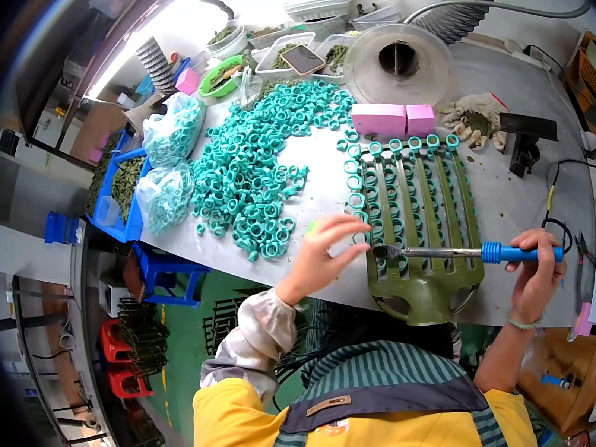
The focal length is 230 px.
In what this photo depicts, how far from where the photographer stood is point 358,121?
43.4 centimetres

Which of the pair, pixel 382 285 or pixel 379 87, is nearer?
pixel 382 285

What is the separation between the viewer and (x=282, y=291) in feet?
1.08

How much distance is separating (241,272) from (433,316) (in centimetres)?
40.5

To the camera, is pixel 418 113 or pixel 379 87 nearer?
pixel 418 113

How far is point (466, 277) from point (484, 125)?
35.1cm

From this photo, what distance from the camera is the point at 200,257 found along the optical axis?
57.9 cm

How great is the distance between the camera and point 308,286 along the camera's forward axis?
32.6 centimetres

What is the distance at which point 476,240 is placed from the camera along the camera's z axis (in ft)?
0.97

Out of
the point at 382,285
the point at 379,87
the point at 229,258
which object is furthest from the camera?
the point at 229,258

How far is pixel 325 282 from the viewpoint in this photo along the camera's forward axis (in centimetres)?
32.9

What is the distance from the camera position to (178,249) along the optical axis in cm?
62.2

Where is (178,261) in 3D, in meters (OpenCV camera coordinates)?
(-0.763, 0.229, 1.301)

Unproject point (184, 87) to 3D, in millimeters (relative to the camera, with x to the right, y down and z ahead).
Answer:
(-515, -592, 786)

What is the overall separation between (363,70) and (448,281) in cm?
45.0

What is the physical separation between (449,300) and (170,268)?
4.998 ft

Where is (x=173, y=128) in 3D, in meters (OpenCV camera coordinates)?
(-0.380, -0.284, 0.574)

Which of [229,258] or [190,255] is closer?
[229,258]

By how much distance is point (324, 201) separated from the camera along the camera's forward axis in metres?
0.47

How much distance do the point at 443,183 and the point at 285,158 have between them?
0.35m

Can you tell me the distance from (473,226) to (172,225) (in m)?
0.76

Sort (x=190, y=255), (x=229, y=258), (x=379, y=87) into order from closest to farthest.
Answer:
(x=379, y=87)
(x=229, y=258)
(x=190, y=255)

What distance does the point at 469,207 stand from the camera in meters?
0.31
